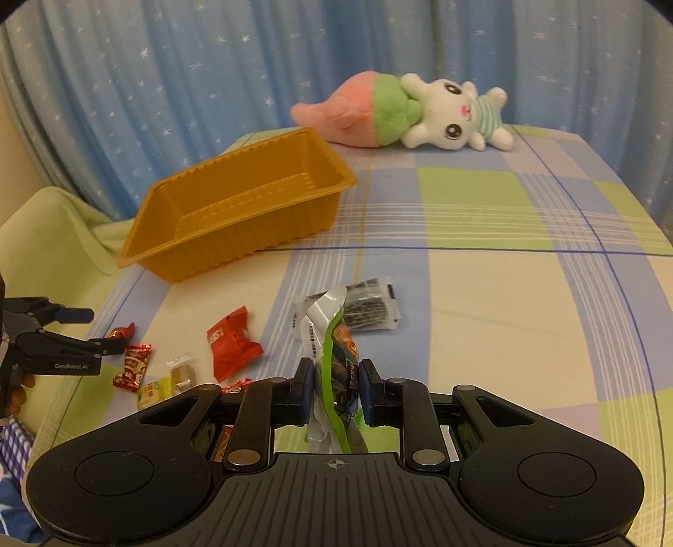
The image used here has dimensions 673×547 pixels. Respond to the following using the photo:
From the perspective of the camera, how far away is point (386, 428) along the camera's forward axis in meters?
0.196

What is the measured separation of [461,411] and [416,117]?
0.474 m

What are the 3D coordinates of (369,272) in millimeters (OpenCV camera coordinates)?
(33, -19, 310)

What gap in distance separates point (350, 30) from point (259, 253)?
0.612m

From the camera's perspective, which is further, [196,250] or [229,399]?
[196,250]

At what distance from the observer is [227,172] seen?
437 millimetres

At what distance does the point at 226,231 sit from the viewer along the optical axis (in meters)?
0.307

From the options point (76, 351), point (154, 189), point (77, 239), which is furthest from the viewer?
point (77, 239)

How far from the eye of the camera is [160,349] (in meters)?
0.289

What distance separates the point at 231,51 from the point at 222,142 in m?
0.277

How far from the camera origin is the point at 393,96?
1.345 ft

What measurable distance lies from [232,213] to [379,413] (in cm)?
40.1

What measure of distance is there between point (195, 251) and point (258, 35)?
22.84 inches

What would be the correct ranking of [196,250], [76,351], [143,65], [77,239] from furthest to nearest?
1. [77,239]
2. [143,65]
3. [196,250]
4. [76,351]

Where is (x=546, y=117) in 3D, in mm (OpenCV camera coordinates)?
(481, -396, 518)

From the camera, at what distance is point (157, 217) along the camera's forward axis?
1.286ft

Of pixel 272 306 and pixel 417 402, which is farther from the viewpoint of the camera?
pixel 272 306

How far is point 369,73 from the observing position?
1.422 feet

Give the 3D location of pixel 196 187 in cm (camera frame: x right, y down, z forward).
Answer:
(-21.6, -16.0, 43.5)

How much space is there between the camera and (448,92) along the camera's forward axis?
1.294 feet

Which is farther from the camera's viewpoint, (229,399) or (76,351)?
(76,351)

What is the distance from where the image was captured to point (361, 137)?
0.455 meters

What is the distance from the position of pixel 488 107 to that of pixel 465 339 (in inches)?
16.33
